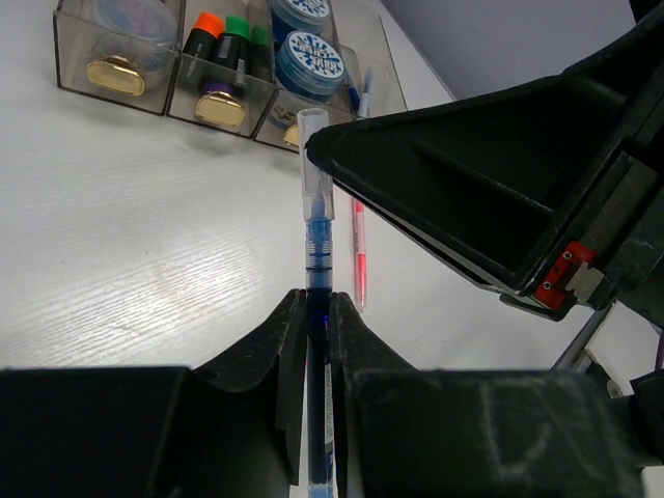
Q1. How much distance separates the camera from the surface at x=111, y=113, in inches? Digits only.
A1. 12.9

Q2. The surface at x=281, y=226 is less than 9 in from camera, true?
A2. No.

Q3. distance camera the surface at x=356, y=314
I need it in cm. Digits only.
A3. 11.6

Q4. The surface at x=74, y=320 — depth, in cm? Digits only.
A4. 24.6

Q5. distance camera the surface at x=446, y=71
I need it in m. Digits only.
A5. 0.715

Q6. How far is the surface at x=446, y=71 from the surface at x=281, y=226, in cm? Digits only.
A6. 52.6

